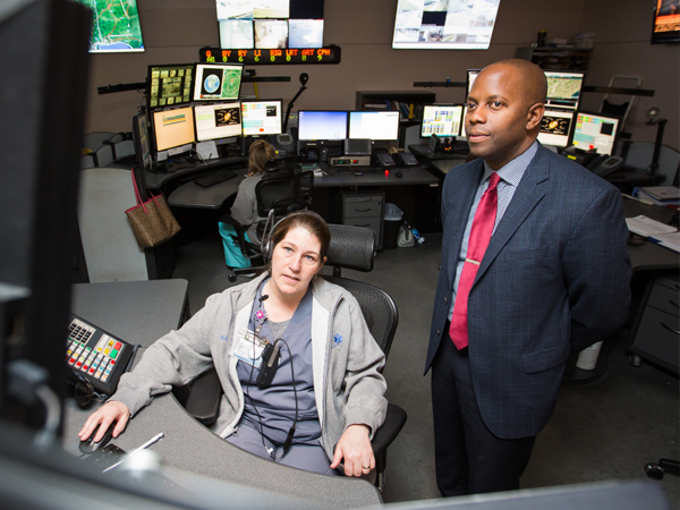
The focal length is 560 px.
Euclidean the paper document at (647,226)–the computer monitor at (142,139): 8.3ft
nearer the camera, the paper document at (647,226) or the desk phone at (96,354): The desk phone
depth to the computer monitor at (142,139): 9.8ft
